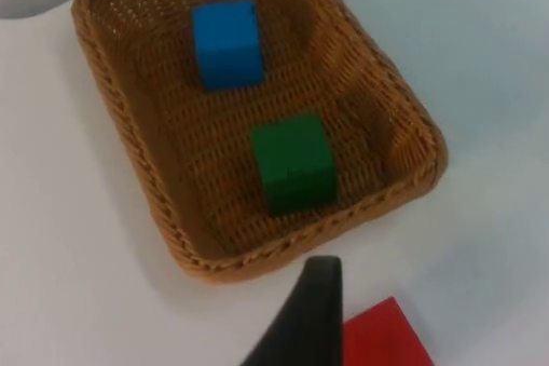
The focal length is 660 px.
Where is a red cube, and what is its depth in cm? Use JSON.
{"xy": [385, 339], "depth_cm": 39.5}
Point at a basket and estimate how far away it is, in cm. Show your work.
Pixel: (417, 118)
Edges: (127, 154), (365, 34)
Size in pixels = sqrt((365 - 127)^2 + (154 - 34)^2) = 267 px
True size: about 19.6 cm
Depth = focal length * true size / size in pixels = 660 * 19.6 / 267 = 48.4 cm
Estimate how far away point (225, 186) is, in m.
0.493
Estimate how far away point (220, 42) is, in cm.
50.7
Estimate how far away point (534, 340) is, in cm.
44.4
